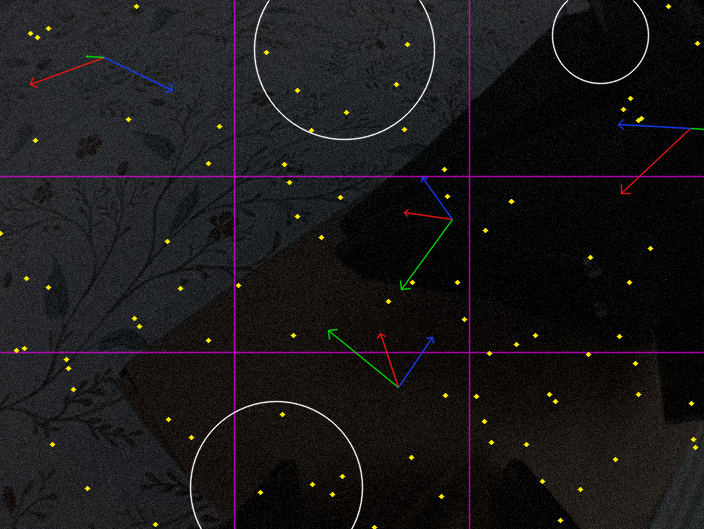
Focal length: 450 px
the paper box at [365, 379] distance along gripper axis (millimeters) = 32
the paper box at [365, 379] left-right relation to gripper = left
